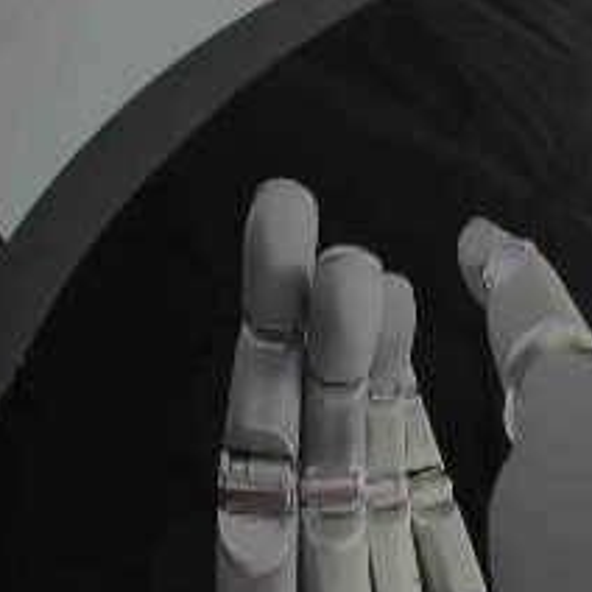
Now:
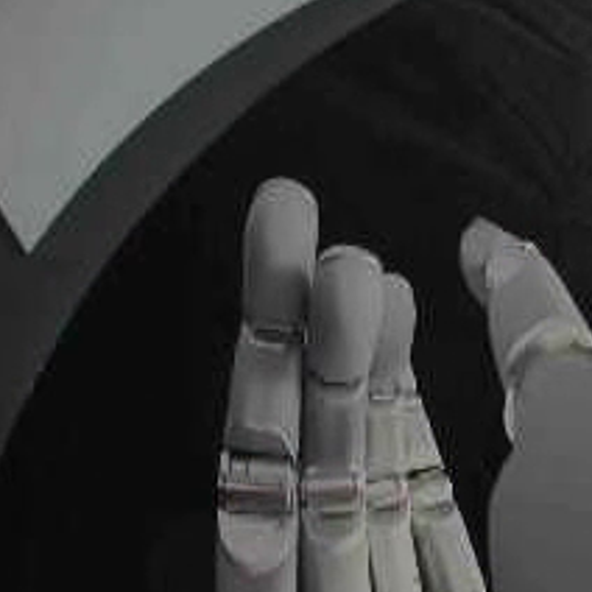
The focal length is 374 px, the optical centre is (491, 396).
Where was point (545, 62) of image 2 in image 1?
[541, 60]
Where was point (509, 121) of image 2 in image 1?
[504, 118]
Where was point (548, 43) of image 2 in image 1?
[544, 41]
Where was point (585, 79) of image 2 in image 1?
[580, 77]
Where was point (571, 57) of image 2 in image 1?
[566, 55]
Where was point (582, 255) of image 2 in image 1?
[576, 254]
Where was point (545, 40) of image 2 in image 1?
[541, 38]
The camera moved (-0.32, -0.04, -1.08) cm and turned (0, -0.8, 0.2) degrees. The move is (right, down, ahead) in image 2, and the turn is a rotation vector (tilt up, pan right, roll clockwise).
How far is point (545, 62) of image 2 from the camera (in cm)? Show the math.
Match in image 1: (541, 60)
Lens distortion: too large to triangulate
Estimated depth ≈ 102.1 cm
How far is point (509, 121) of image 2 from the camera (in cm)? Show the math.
Match in image 1: (504, 118)
Lens distortion: too large to triangulate
Estimated depth ≈ 86.1 cm
